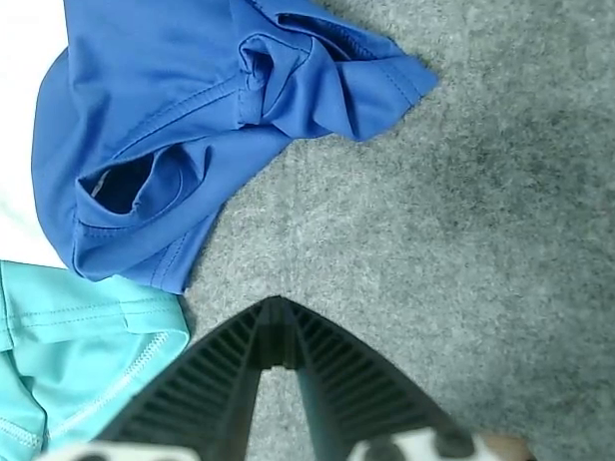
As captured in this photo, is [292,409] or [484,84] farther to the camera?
[292,409]

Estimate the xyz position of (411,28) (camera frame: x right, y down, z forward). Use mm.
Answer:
(52, -102, 227)

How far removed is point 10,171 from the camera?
24.7cm

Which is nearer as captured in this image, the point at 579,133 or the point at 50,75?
the point at 579,133

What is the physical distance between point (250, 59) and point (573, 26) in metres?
0.153

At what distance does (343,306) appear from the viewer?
235mm

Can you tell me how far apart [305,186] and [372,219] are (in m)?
0.040

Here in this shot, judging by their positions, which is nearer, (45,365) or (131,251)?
(131,251)

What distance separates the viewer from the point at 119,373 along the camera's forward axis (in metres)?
0.260

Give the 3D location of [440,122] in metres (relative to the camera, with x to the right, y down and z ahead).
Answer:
(0.067, -0.054, 0.226)

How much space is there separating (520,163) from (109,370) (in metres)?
0.250

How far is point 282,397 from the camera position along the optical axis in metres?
0.244

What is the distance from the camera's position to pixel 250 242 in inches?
9.69

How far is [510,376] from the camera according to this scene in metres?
0.220

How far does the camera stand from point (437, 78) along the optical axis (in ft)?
0.740

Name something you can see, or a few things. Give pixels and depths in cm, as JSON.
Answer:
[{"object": "blue shirt", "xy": [192, 123], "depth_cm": 23.2}, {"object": "teal shirt", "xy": [61, 362], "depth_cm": 26.5}]

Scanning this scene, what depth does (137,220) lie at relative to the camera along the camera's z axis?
215 mm

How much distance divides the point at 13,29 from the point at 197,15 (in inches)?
4.70
